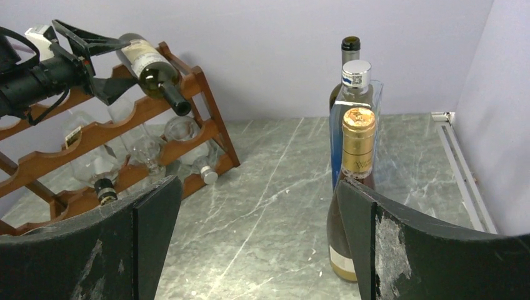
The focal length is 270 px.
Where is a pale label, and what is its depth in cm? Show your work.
Position in the image: (140, 53)
Opposite edges: (130, 61), (154, 47)
Size in the image = sqrt((154 - 130)**2 + (61 - 47)**2) = 28 px
Real size ~ 5.4 cm
Depth = focal length * real size / size in the image = 270 * 5.4 / 28 = 52.1 cm
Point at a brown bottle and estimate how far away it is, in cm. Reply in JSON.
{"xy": [359, 117], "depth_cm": 24.3}
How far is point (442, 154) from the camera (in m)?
0.587
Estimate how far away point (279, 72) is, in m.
0.691
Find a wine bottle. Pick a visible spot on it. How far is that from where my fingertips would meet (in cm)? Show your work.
Where the fingertips would meet: at (259, 182), depth ~ 14.9 cm
Wine bottle: at (149, 67), depth ~ 49.2 cm
Ahead = object depth - fingertip depth = 49.2 - 14.9 = 34.3 cm
Right of the fingertips ~ -21.4 cm
Down from the fingertips ~ -16.7 cm
Distance = sqrt(ahead**2 + right**2 + down**2) = sqrt(34.3**2 + (-21.4)**2 + (-16.7)**2) = 43.7 cm
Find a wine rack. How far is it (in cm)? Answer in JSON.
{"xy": [70, 202], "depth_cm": 48.8}
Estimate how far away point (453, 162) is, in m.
0.565
